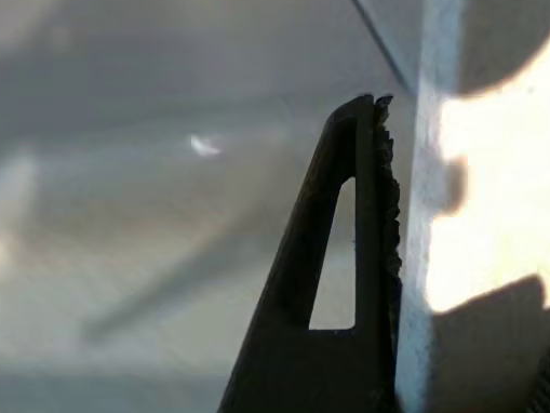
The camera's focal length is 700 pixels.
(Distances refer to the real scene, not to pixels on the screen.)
<question>Compute the norm of the vector from the spot at pixel (57, 75) to the spot at pixel (130, 137).</question>
<answer>roughly 0.06 m</answer>
<question>Compute the norm of the vector from the spot at pixel (12, 57) to the spot at pixel (30, 37).</question>
<answer>roughly 0.02 m</answer>
<question>Compute the norm of the vector from the spot at pixel (277, 12) to the spot at pixel (184, 159).</question>
<answer>roughly 0.12 m</answer>
<question>What's the camera depth reading for the spot at pixel (12, 57)?</question>
<answer>roughly 0.35 m</answer>
<question>Which is farther from the spot the photo was taken from, the spot at pixel (130, 137) or the spot at pixel (277, 12)?</question>
<answer>the spot at pixel (277, 12)</answer>
